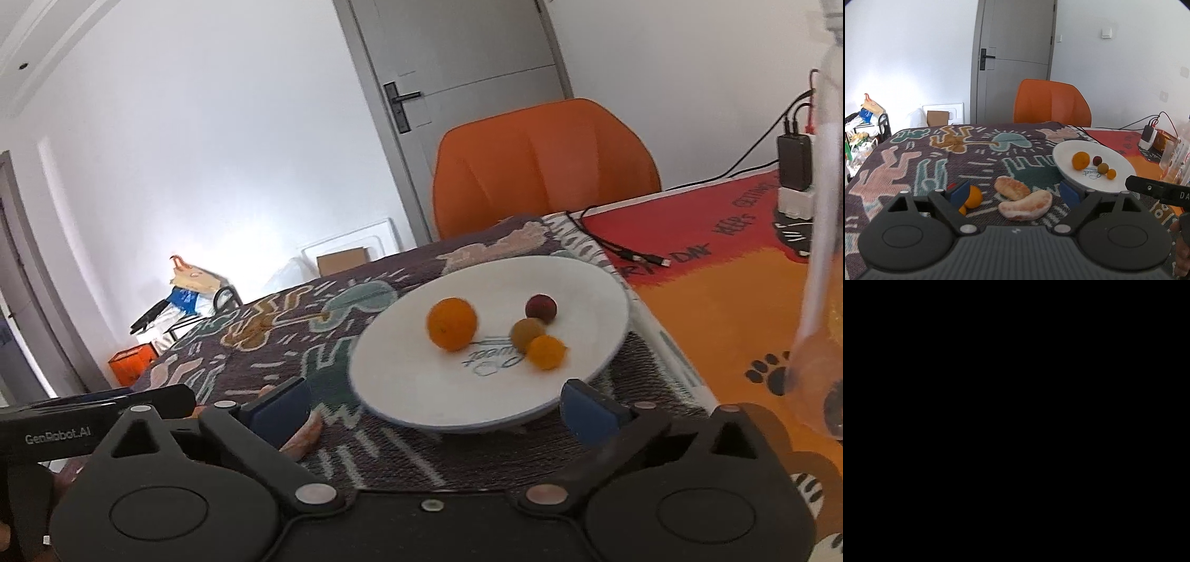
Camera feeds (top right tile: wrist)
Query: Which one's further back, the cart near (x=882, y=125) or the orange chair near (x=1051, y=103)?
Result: cart
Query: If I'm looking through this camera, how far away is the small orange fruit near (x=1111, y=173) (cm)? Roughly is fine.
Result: 31
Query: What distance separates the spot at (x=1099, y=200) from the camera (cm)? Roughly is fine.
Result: 8
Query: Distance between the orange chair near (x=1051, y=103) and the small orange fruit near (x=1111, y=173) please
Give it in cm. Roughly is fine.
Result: 63
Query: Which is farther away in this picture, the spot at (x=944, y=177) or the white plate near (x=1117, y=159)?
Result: white plate near (x=1117, y=159)
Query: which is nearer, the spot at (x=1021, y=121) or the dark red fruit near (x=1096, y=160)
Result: dark red fruit near (x=1096, y=160)
